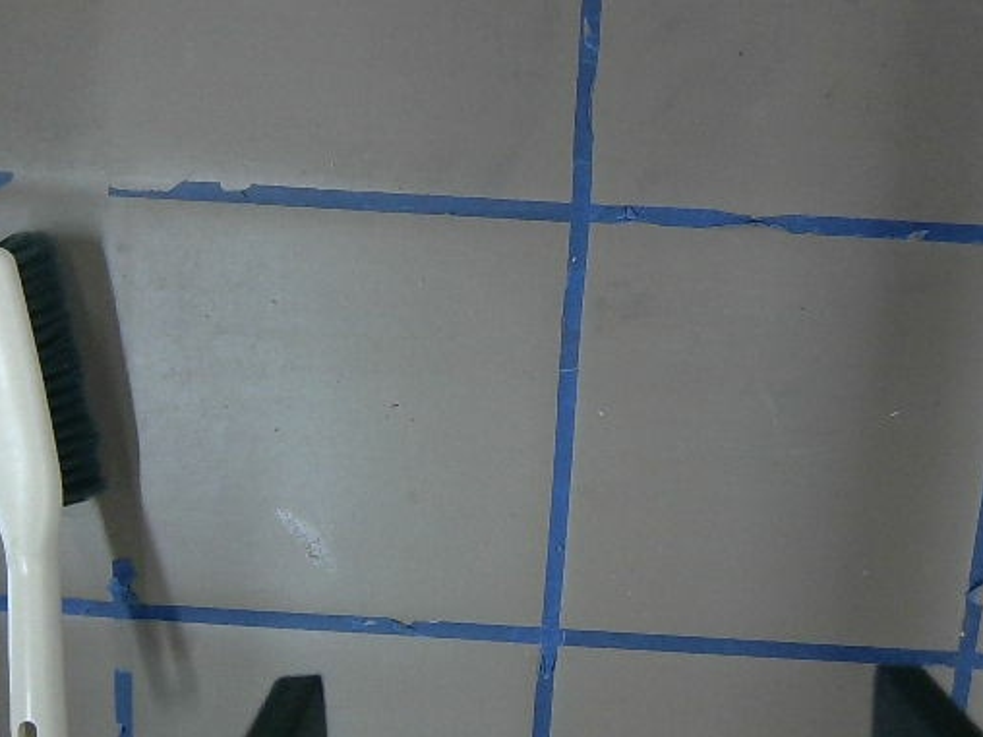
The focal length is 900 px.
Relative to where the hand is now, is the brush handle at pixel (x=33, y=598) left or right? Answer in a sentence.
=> The lateral correction needed for the brush handle at pixel (x=33, y=598) is to the left.
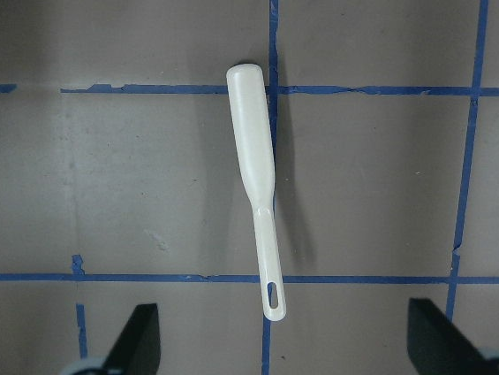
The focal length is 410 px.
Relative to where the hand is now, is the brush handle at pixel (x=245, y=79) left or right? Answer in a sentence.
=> The lateral correction needed for the brush handle at pixel (x=245, y=79) is to the left.
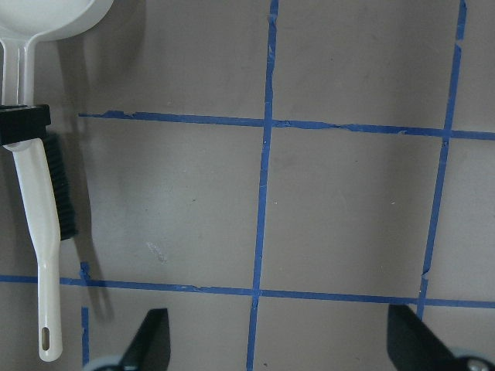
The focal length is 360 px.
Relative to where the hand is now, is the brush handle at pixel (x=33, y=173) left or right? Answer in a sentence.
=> The lateral correction needed for the brush handle at pixel (x=33, y=173) is to the left.
